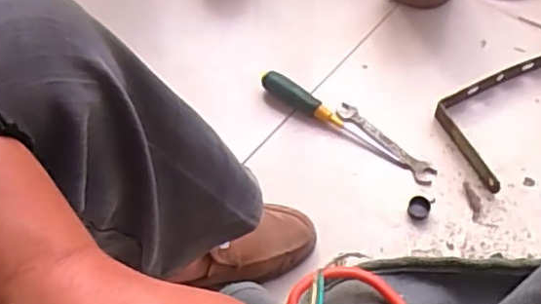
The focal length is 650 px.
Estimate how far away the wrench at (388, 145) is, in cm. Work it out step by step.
Edges: (341, 104), (431, 179)
True span parallel to the image plane ≈ 15.7 cm
Span in pixels = √((431 − 341)² + (179 − 104)²) = 117 px
Depth = focal length × true span / span in pixels = 650 × 15.7 / 117 = 87.2 cm
